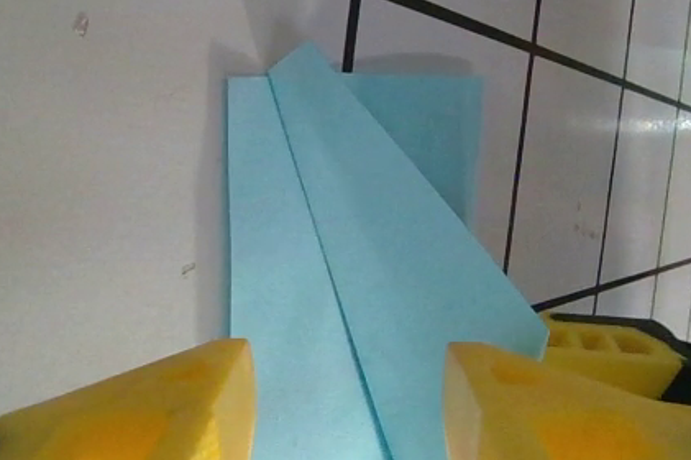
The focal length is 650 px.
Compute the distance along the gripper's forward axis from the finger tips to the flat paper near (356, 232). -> Approx. 6.5 centimeters.
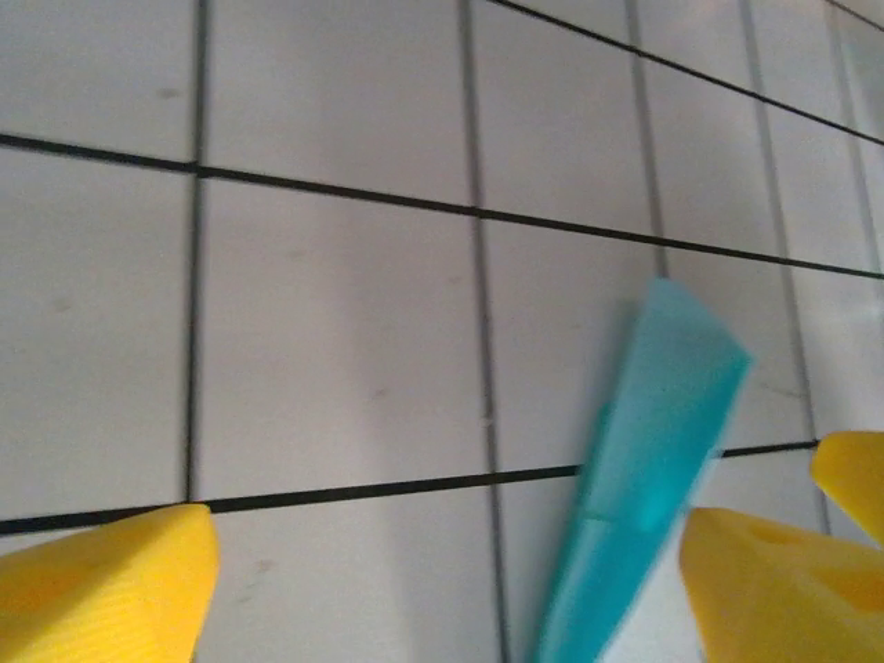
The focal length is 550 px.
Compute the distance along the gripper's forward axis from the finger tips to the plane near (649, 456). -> Approx. 11.5 centimeters.
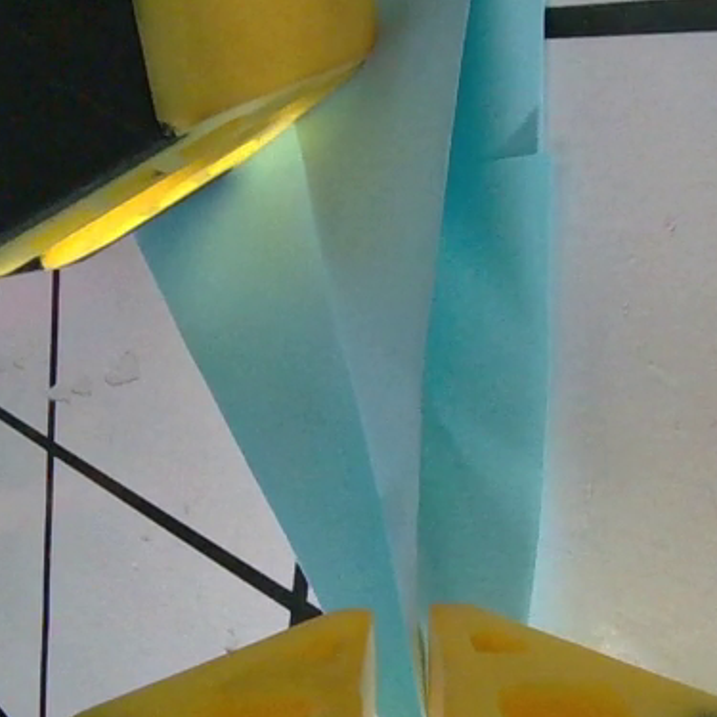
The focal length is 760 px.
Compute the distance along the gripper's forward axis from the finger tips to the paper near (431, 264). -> Approx. 3.9 centimeters.
